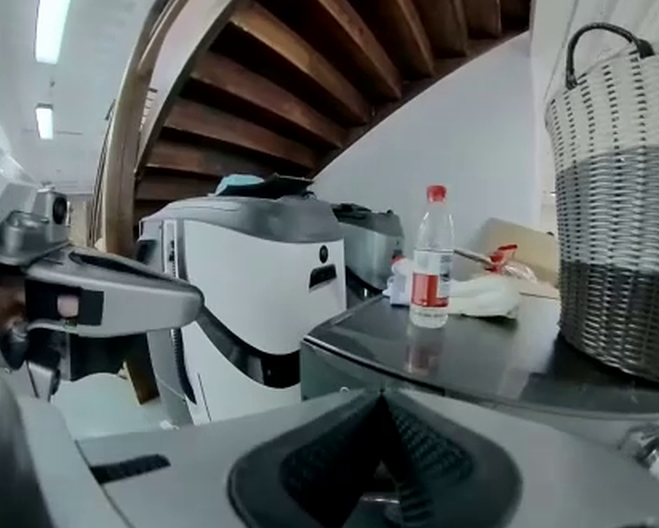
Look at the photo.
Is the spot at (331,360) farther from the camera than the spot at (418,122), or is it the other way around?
The spot at (418,122) is deeper.
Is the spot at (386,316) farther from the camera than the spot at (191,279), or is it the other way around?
The spot at (191,279) is deeper.
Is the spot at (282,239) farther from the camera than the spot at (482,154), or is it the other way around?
The spot at (482,154) is deeper.
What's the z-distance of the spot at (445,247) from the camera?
About 32.9 centimetres from the camera.
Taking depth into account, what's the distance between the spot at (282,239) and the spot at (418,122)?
Straight line: 145.5 centimetres.
